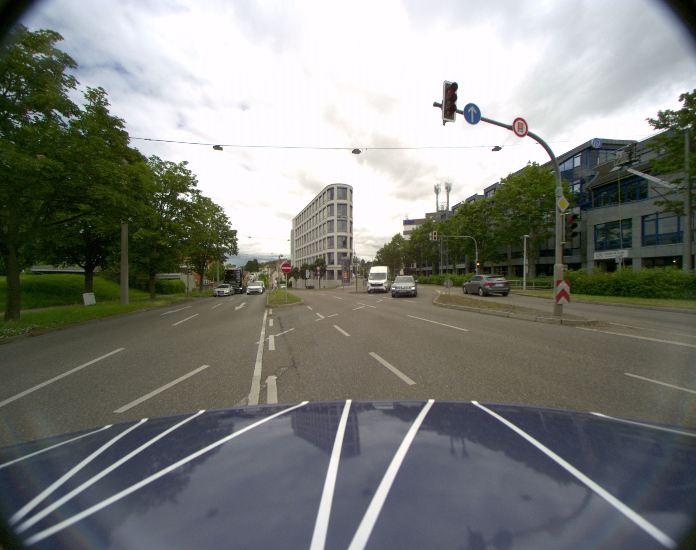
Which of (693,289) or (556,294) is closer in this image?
(556,294)

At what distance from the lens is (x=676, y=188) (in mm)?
18338

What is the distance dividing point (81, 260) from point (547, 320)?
30690mm

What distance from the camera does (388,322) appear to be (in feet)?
28.2

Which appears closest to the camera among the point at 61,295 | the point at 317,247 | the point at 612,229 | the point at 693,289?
the point at 693,289

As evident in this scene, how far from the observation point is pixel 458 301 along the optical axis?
13.9 m

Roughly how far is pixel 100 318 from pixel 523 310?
703 inches

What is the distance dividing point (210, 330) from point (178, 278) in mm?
39293

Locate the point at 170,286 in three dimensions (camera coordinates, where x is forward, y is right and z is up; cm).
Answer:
(3293, -2406, -117)

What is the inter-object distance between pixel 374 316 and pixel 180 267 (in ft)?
54.4

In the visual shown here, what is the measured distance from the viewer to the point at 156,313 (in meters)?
13.7

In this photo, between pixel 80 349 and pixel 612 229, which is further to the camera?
pixel 612 229

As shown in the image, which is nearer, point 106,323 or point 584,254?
point 106,323

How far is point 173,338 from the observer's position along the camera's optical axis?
7.22 metres

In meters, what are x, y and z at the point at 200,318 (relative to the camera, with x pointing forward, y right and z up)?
(10.70, -6.52, -1.80)

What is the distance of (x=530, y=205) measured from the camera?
2861 centimetres

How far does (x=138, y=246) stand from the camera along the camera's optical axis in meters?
17.2

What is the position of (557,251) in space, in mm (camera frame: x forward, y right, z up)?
(32285, 27548, 3468)

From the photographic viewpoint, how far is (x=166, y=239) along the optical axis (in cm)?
1590

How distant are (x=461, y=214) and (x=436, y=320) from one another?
111ft

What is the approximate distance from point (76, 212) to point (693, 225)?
37528mm

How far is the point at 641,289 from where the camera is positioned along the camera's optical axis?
13.5 meters

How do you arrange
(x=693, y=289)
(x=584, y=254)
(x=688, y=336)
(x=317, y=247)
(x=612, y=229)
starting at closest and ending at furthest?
1. (x=688, y=336)
2. (x=693, y=289)
3. (x=612, y=229)
4. (x=584, y=254)
5. (x=317, y=247)
